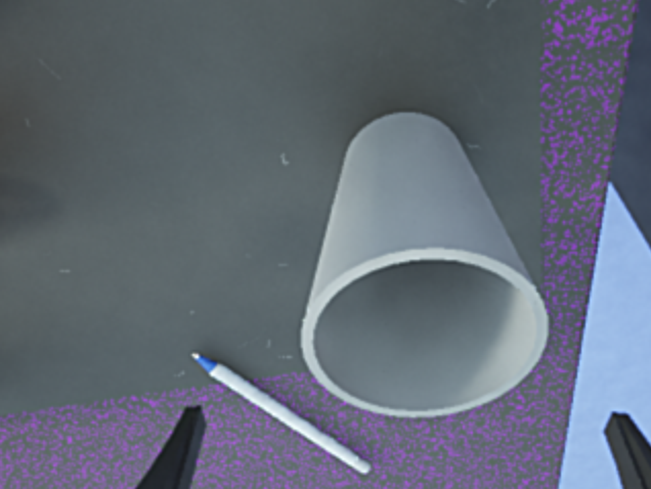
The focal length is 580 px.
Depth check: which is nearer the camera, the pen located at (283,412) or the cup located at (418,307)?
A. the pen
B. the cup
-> B.
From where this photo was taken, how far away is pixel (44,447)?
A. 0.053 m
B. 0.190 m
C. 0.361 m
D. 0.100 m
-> C.
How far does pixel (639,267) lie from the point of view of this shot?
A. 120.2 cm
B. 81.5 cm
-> A.
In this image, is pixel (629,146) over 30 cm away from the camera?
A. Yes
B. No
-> A.
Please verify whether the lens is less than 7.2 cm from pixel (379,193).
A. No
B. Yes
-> A.
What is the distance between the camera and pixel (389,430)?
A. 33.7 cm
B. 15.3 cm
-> A.
